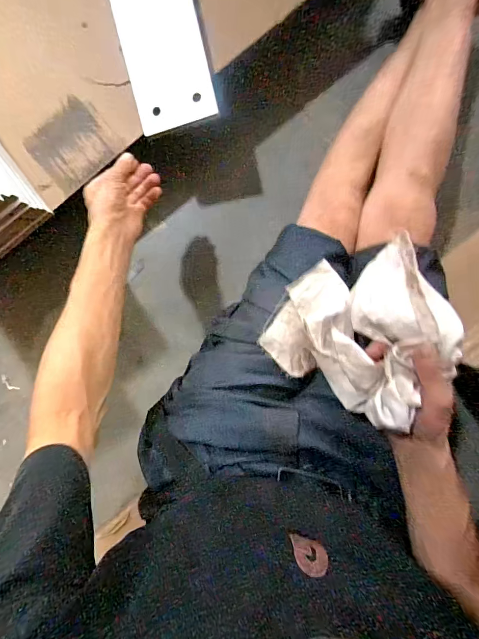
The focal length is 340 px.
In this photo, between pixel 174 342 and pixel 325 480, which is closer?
pixel 325 480

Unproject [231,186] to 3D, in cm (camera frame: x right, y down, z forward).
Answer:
(-1.6, -25.0, 65.9)

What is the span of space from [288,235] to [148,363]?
0.391 metres

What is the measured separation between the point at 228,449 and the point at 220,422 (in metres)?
0.033

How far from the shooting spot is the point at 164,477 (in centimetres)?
40.0

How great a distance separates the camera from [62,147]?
55.1 cm

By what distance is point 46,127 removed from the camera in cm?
55.2

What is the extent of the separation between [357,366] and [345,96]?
1.626 feet

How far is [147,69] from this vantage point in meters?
0.522

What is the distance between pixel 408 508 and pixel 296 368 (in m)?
0.202

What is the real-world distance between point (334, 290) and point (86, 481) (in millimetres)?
351

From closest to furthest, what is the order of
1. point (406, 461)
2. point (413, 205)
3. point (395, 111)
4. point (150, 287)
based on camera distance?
point (406, 461)
point (413, 205)
point (395, 111)
point (150, 287)

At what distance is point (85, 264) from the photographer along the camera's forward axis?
40.2 centimetres

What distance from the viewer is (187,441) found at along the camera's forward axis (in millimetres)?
412

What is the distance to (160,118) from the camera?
526 millimetres

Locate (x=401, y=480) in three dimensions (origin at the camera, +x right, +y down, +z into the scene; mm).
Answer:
(186, 186, 393)

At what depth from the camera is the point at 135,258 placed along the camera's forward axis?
67.6 cm

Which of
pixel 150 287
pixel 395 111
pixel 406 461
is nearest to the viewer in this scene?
pixel 406 461

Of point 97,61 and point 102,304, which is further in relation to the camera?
point 97,61

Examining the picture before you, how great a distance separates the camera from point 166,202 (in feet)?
2.166

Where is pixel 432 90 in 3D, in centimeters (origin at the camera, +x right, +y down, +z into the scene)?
(26.4, -31.2, 48.7)

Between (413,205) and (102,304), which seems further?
(413,205)

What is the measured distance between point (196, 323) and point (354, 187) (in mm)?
358
